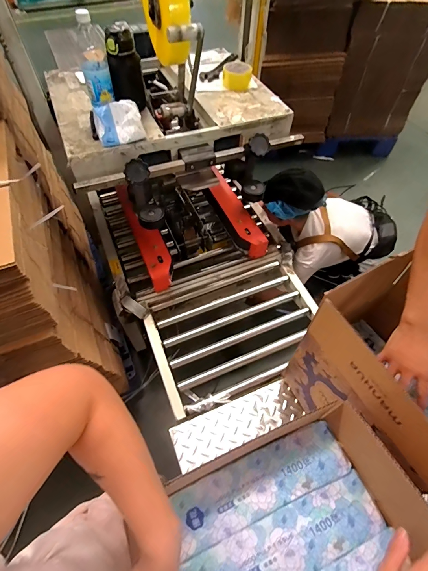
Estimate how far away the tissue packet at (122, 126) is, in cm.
82.4
